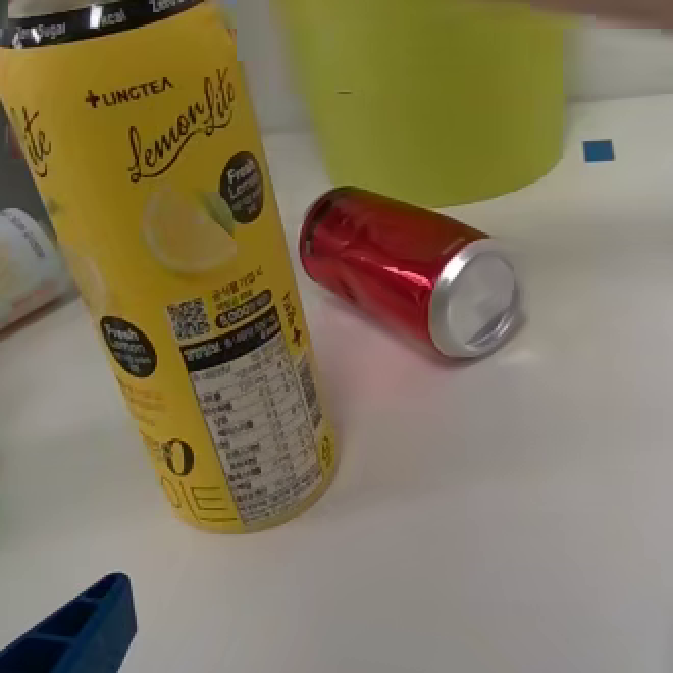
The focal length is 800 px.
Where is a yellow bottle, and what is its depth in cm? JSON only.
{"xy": [176, 292], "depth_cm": 21.9}
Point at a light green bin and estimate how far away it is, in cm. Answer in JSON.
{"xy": [433, 90], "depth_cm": 43.6}
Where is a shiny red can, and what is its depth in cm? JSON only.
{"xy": [400, 272], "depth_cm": 33.1}
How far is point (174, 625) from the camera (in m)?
0.246
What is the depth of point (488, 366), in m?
0.339
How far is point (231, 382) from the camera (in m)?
0.240
